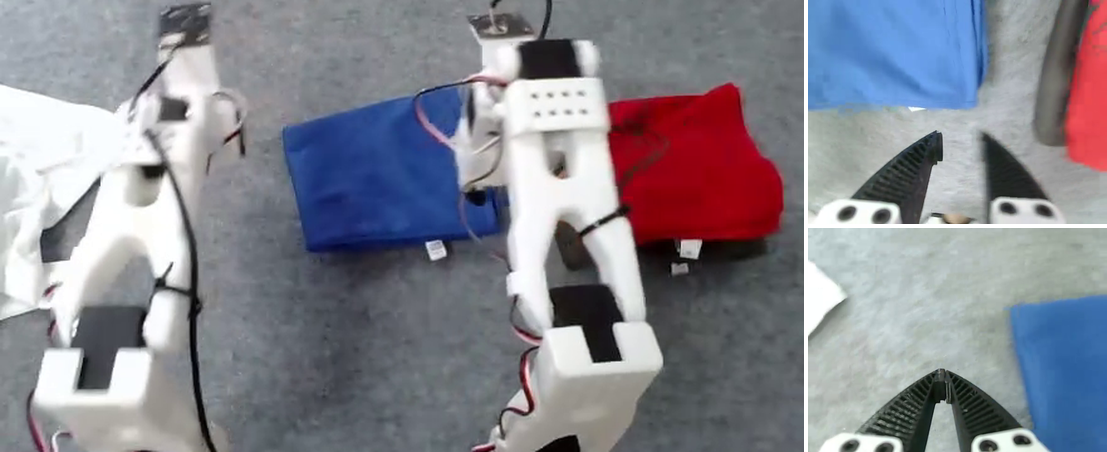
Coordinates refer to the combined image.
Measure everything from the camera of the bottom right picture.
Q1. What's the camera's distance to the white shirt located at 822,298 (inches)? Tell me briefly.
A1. The distance between the lens and the white shirt located at 822,298 is 6.6 in.

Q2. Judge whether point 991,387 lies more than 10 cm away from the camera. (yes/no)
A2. yes

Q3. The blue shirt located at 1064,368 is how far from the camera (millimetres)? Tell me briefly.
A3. The z-distance from the camera to the blue shirt located at 1064,368 is 175 mm.

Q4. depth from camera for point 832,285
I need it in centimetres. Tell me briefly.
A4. The distance between the lens and point 832,285 is 16.8 cm.

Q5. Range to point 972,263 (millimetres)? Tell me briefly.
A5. Point 972,263 is at a depth of 171 mm.

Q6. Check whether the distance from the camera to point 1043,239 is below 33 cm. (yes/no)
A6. yes

